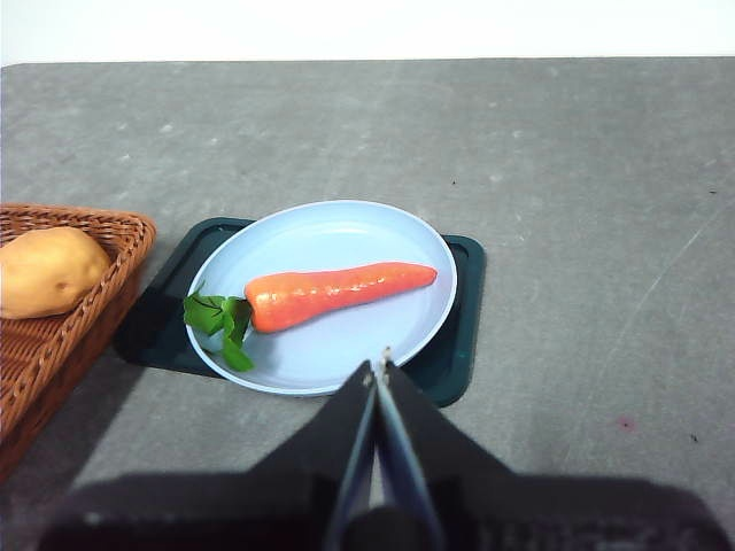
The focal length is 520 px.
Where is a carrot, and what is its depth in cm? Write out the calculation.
Location: (284, 299)
Endpoints: (252, 308), (423, 265)
Size in the image = √((423 - 252)² + (308 - 265)²) = 176 px
Actual size ≈ 12.7 cm
Depth = focal length · actual size / size in the image = 520 · 12.7 / 176 = 37.5 cm
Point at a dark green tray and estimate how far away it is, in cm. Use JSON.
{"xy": [152, 338], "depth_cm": 39.0}
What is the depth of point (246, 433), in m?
0.333
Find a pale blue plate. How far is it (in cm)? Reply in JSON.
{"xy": [304, 361], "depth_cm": 35.6}
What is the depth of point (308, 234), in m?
0.442
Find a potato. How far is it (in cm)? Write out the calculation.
Location: (49, 266)
Endpoints: (55, 227), (55, 313)
Size in the image = 313 - 227 = 86 px
Actual size ≈ 6.5 cm
Depth = focal length · actual size / size in the image = 520 · 6.5 / 86 = 39.3 cm
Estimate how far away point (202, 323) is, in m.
0.344
